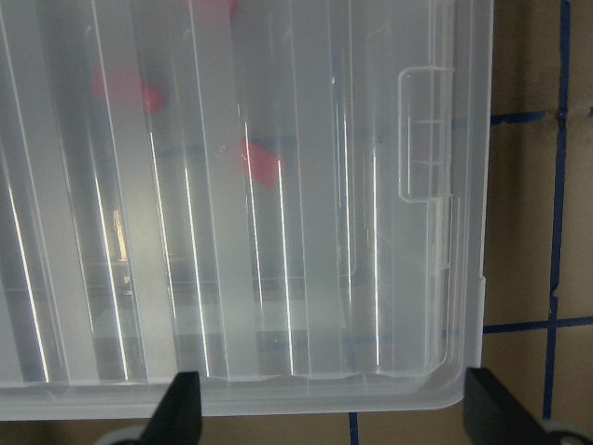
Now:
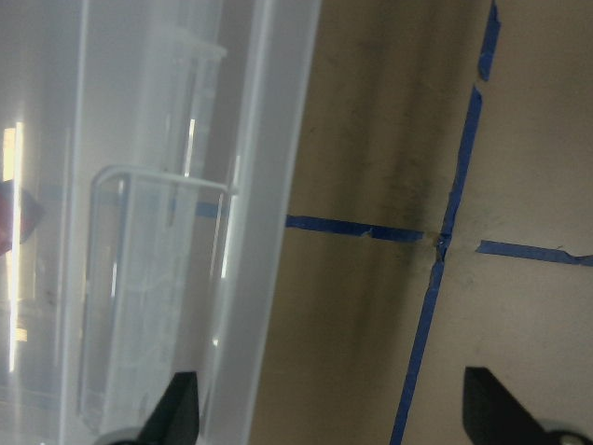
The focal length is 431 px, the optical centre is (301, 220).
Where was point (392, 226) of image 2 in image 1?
[521, 111]
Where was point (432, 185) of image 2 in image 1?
[545, 75]
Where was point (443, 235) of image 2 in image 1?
[560, 110]
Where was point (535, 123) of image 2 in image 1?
out of view
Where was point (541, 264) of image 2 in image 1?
out of view
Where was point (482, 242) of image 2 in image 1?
[591, 108]
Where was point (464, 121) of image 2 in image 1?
[560, 23]
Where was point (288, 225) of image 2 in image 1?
hidden
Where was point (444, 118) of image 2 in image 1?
[544, 25]
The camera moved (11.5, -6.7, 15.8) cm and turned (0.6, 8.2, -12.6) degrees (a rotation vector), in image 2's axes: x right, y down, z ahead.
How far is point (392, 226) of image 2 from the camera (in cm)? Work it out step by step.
In image 1: (521, 111)
Lens distortion: small
Without the rotation = (521, 111) rotated by (-0.6, -8.2, 12.6) degrees = (465, 163)
Disparity in x = 465 - 392 = 73 px
Pixels from centre = 465 - 301 = 164 px
Depth = (focal length * move right - pixels from centre * move ahead) / disparity = (431 * 11.5 - 164 * 15.8) / 73 = (4956.5 - 2591.2) / 73 = 2365.3 / 73 = 32.4 cm
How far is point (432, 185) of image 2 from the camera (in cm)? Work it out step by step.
In image 1: (545, 75)
Lens distortion: small
Without the rotation = (545, 75) rotated by (-0.6, -8.2, 12.6) degrees = (492, 136)
Disparity in x = 492 - 432 = 60 px
Pixels from centre = 492 - 301 = 191 px
Depth = (focal length * move right - pixels from centre * move ahead) / disparity = (431 * 11.5 - 191 * 15.8) / 60 = (4956.5 - 3017.8) / 60 = 1938.7 / 60 = 32.3 cm
